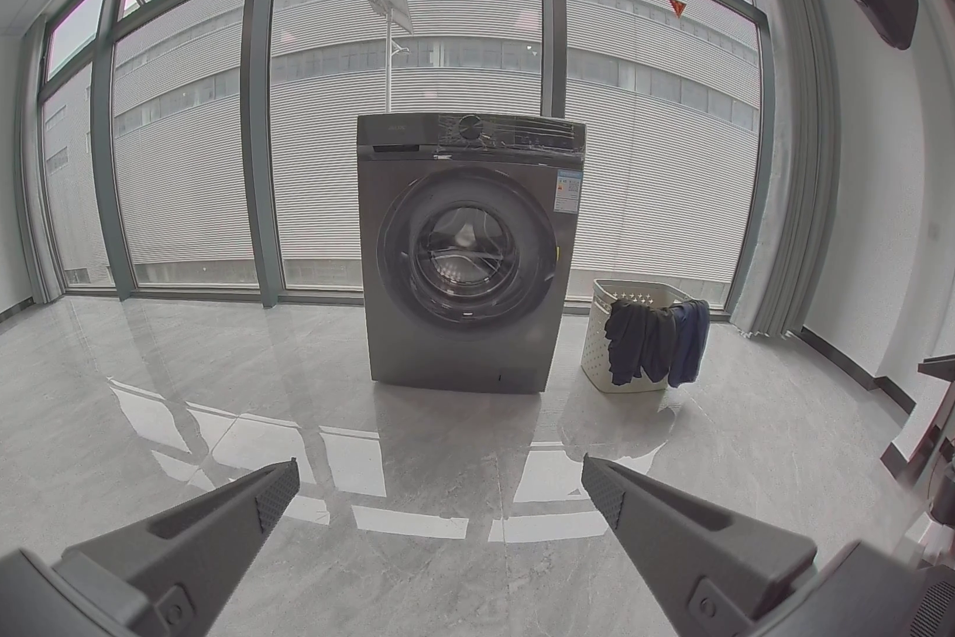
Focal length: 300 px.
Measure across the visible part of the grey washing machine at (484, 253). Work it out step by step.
Physical size ≈ 57.2 cm
Opposite edges: (362, 249), (570, 256)
Size in the image = sqrt((570 - 362)^2 + (256 - 249)^2) = 208 px
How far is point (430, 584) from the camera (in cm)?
45.6
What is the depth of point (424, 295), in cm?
86.1
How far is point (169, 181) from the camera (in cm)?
147.5
